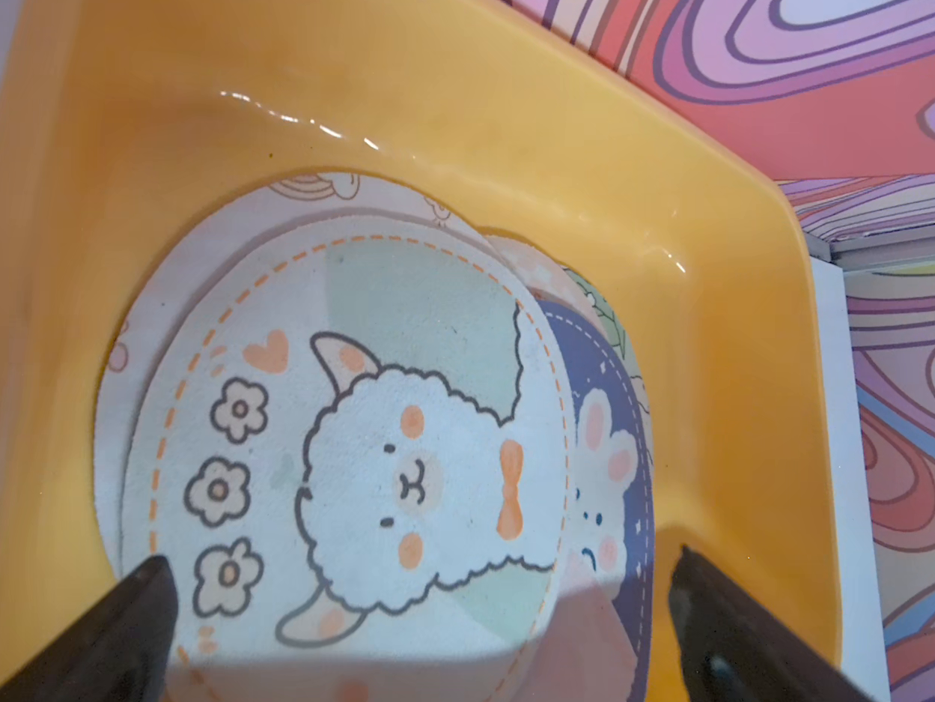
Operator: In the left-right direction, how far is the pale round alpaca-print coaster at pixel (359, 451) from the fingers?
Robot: left: 19 millimeters
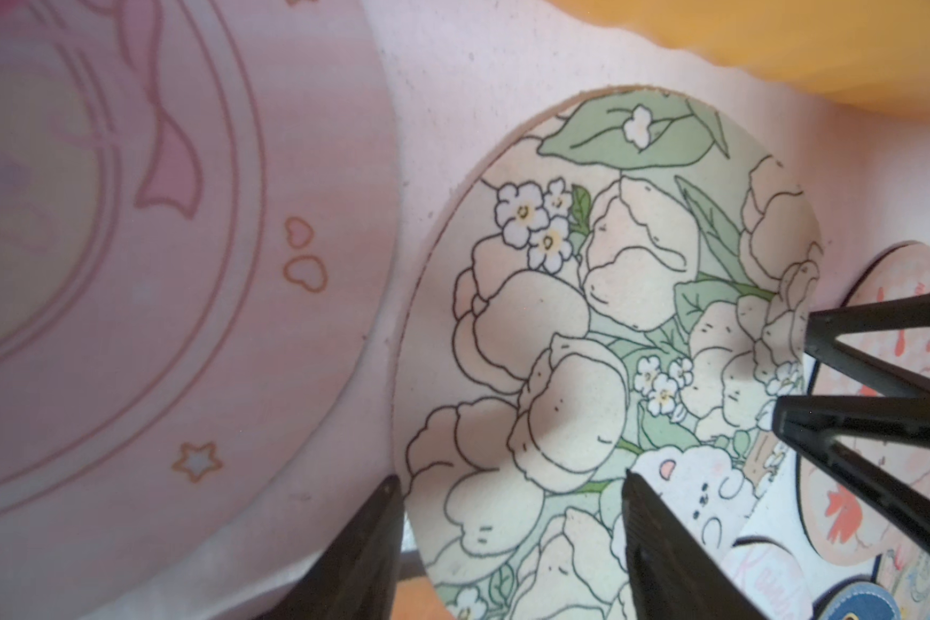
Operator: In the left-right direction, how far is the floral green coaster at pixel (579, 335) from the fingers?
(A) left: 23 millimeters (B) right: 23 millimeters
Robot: B
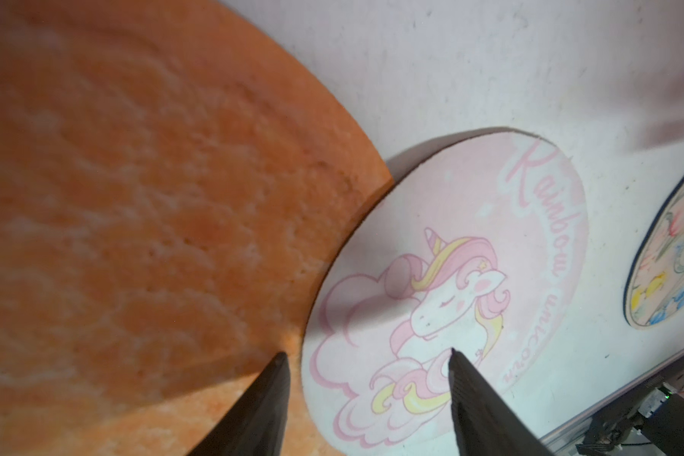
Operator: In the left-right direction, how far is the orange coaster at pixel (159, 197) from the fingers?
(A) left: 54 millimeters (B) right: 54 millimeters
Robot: A
